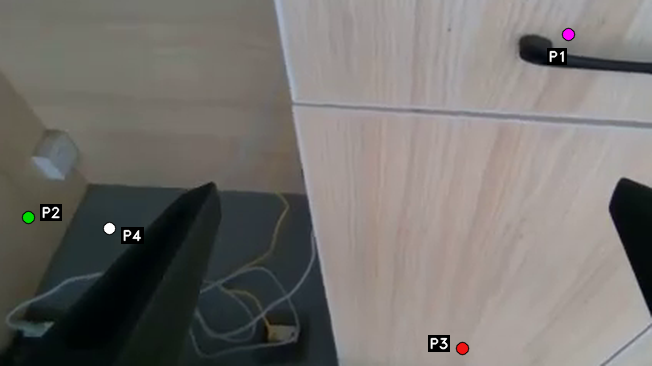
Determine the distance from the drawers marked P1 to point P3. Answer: about 0.639 meters
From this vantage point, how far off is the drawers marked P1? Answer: about 0.318 meters
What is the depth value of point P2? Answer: about 1.269 meters
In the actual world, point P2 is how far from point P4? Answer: about 0.181 meters
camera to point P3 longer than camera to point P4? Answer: no
